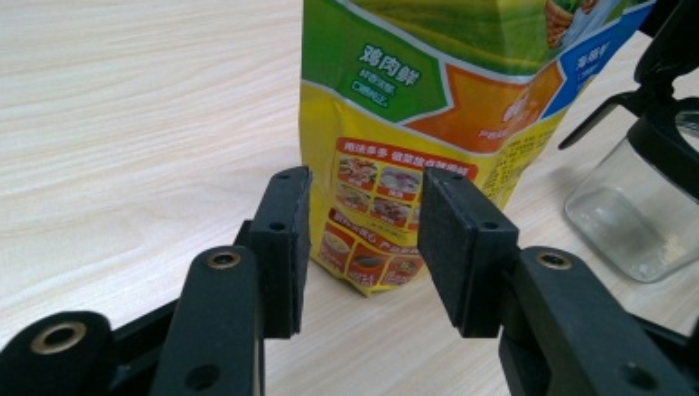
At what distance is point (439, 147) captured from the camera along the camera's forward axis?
5.01 inches

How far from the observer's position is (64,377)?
1.91 inches

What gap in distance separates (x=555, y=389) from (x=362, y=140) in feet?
0.30

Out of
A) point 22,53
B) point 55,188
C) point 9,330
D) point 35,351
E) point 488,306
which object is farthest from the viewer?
point 22,53

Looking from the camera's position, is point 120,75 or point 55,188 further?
point 120,75

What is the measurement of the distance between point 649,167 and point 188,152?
0.884 feet

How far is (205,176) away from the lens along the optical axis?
23.9cm

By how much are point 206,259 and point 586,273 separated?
0.07 m

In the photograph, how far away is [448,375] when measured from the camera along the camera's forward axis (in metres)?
0.19

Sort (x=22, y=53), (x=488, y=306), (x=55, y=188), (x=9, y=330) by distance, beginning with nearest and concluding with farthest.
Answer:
(x=488, y=306), (x=9, y=330), (x=55, y=188), (x=22, y=53)

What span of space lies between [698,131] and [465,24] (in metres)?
0.20

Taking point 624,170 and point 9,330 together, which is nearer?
point 9,330

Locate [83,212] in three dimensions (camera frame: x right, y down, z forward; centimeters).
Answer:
(-14.4, 0.8, 20.7)

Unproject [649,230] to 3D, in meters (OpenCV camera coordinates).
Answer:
(0.173, 0.019, 0.229)

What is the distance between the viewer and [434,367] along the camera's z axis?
0.19 m

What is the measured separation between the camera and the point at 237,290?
6.5 centimetres

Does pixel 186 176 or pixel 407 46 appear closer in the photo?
pixel 407 46

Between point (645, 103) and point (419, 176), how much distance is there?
0.18 metres

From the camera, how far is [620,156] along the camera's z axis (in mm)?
232

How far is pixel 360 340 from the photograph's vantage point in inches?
7.56

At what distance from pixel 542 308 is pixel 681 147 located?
0.648ft

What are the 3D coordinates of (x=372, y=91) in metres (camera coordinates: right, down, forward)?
(0.007, -0.031, 0.115)

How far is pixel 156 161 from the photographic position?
23.8 cm
